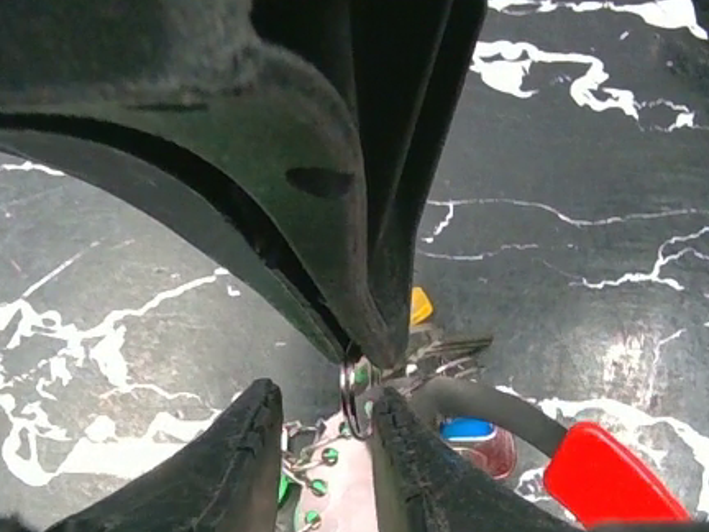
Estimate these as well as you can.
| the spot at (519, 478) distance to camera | 18.9 cm. |
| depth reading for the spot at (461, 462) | 9.6 cm. |
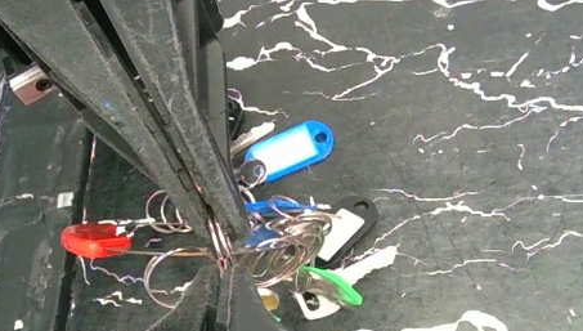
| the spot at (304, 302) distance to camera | 26.5 cm. |
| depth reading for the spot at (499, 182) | 27.4 cm. |
